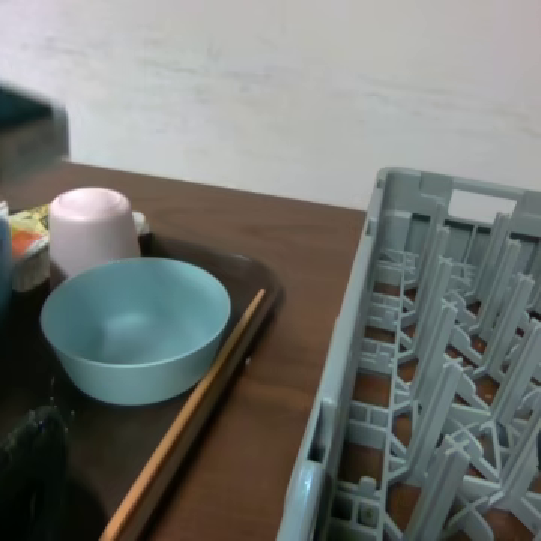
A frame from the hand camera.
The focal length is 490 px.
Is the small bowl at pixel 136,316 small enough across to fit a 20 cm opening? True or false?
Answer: true
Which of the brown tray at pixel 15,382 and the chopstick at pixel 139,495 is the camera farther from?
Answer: the brown tray
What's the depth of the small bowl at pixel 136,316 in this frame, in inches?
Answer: 14.6 in
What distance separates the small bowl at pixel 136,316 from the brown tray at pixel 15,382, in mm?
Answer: 92 mm
